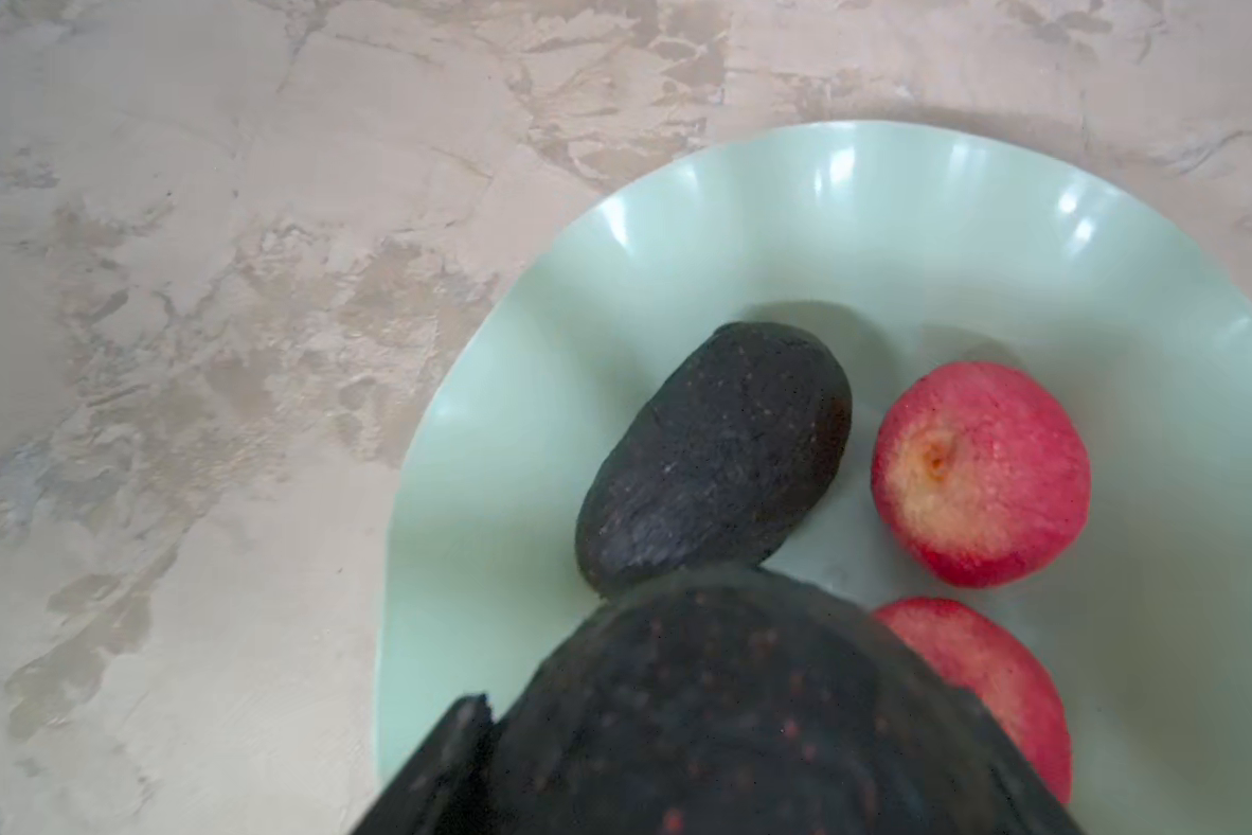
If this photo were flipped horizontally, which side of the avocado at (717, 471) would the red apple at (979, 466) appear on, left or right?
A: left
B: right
A
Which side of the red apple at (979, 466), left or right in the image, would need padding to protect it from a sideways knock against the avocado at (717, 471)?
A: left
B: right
A
